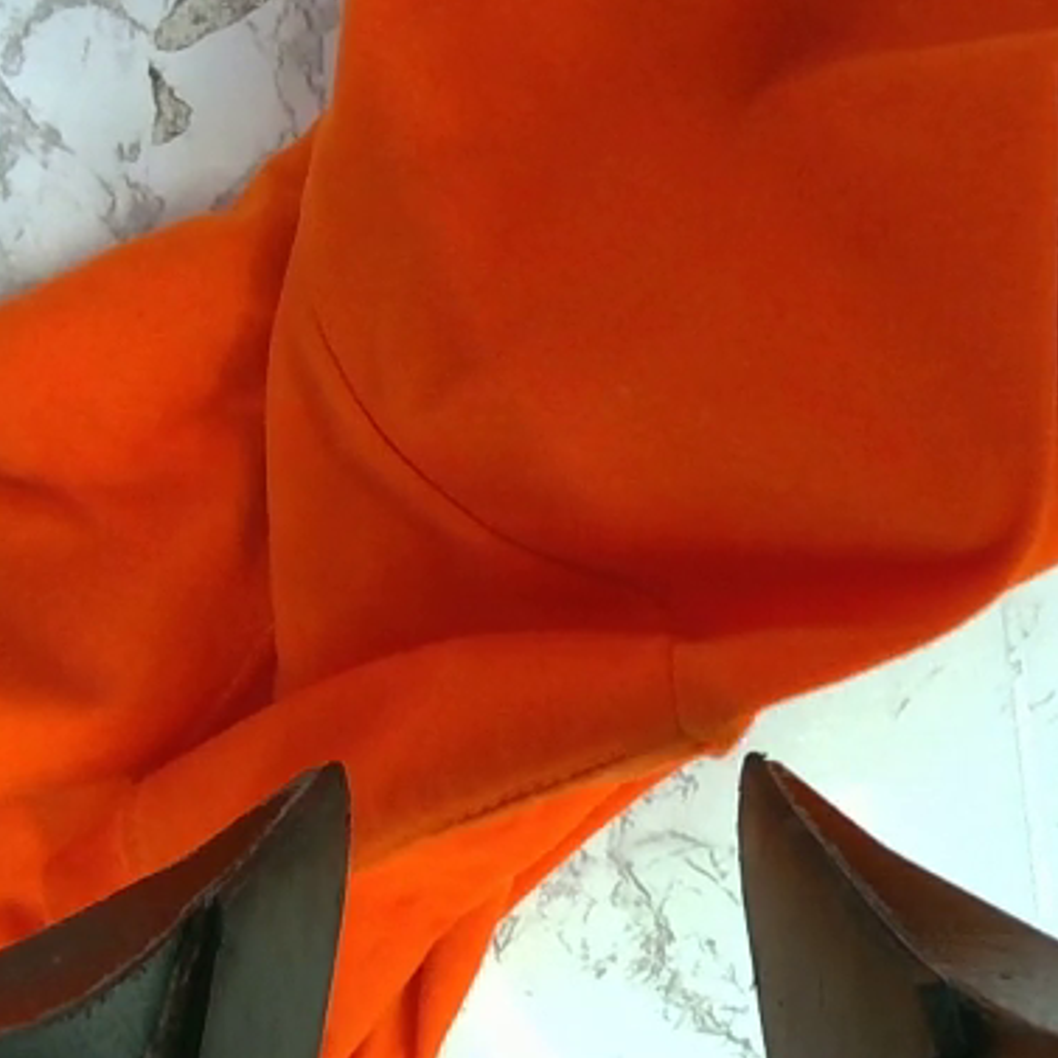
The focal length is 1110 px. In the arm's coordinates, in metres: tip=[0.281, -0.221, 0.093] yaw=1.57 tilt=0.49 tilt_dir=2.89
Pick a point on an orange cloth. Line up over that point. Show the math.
Orange cloth: pixel (677, 338)
Where the gripper would land: (522, 720)
Gap right in the image ≈ 0.024 m
Gap up in the image ≈ 0.056 m
Image right, in the arm's axes = (cos(yaw), sin(yaw)) = (cos(1.57), sin(1.57)) = (0.001, 1.000)
Image up, in the arm's axes = (-sin(yaw), cos(yaw)) = (-1.000, 0.001)
Move = gap right · image right + gap up · image up = 0.024 · (0.001, 1.000) + 0.056 · (-1.000, 0.001) = (-0.056, 0.024) m
Target = tip + move = (0.281, -0.221) + (-0.056, 0.024) = (0.225, -0.197) m
Length of the move = √((-0.056)² + 0.024²) = 0.061 m
Lined up before moving (within 0.02 m)? 0.061 ≥ 0.02, so no
